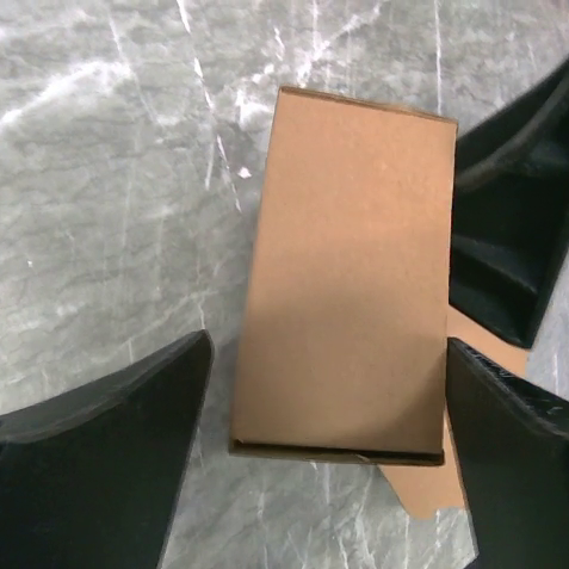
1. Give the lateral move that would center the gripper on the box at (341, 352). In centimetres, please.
0.6 cm to the right or so.
